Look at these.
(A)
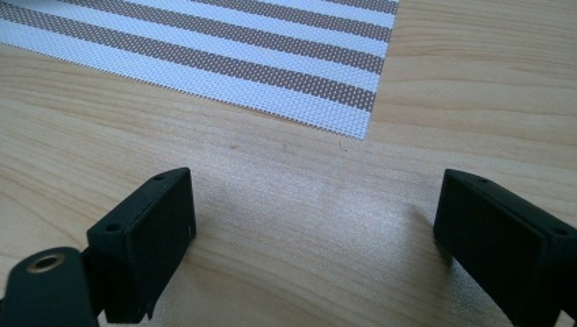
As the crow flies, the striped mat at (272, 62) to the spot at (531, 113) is 116 millimetres.
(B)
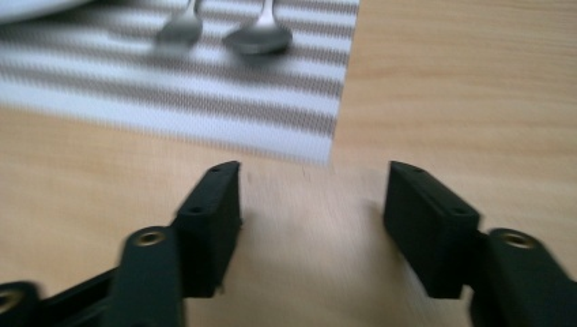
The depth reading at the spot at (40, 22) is 176 millimetres.
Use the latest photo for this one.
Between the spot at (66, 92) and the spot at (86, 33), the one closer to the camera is the spot at (66, 92).
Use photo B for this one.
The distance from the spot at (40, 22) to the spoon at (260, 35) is 134 millimetres.
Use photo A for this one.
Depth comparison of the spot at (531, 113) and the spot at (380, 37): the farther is the spot at (380, 37).
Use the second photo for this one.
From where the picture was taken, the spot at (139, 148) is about 129 millimetres away.
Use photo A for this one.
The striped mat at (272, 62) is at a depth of 140 millimetres.
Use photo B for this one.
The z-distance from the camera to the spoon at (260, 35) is 164 millimetres.
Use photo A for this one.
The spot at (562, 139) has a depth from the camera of 120 millimetres.
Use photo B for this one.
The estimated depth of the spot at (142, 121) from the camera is 136 millimetres.
